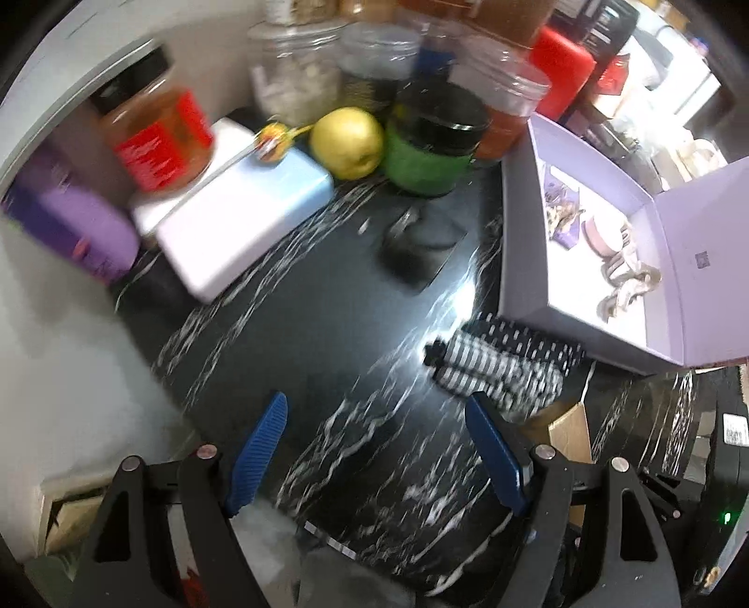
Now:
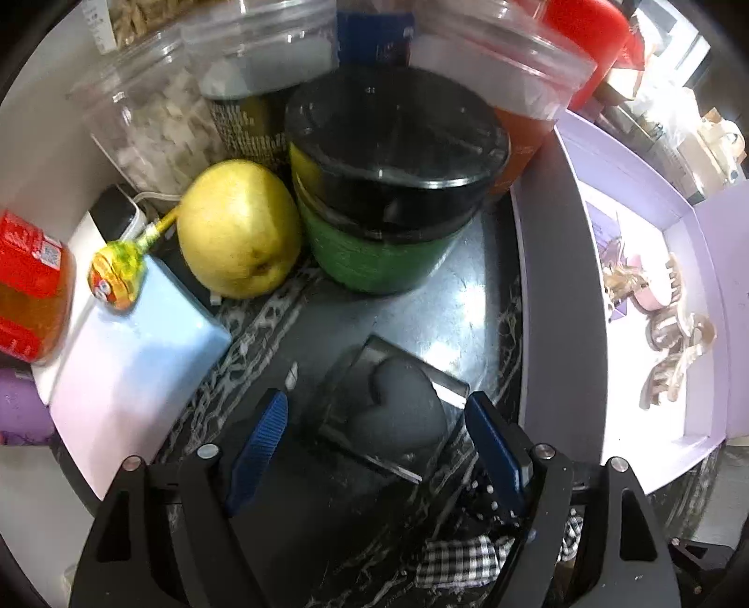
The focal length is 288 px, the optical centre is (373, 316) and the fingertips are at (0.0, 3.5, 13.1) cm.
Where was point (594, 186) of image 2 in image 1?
[560, 168]
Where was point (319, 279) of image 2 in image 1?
[385, 183]
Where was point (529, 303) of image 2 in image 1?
[507, 218]
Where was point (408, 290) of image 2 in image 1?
[435, 197]
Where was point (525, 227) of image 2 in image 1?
[508, 179]
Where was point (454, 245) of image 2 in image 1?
[462, 178]
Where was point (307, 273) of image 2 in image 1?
[377, 180]
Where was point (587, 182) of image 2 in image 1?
[556, 165]
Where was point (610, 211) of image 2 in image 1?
[572, 185]
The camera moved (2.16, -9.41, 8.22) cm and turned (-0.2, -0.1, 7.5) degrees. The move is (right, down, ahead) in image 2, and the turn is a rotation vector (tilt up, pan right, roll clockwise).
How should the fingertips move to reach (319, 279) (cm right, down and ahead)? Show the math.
Same point in image 1: (385, 183)
Lens distortion: too large to triangulate
Depth ≈ 13.7 cm
Right of the camera = (x − centre x) × depth / focal length = (319 − 373) × 13.7 / 288 = -2.6 cm
Down from the camera = (y − centre y) × depth / focal length = (279 − 316) × 13.7 / 288 = -1.8 cm
From the fingertips = (right, down, depth) − fingertips = (-2.6, -1.8, 13.7) − (0.0, 3.5, 13.1) = (-2.6, -5.3, 0.6) cm
Between the fingers? no
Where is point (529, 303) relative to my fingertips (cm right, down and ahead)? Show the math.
Same point in image 1: (507, 218)
Lens distortion: too large to triangulate
Depth ≈ 13.6 cm
Right of the camera ≈ 8.3 cm
Down from the camera ≈ -0.7 cm
From the fingertips = (right, down, depth) − fingertips = (8.3, -0.7, 13.6) − (0.0, 3.5, 13.1) = (8.3, -4.2, 0.5) cm
Between the fingers? no
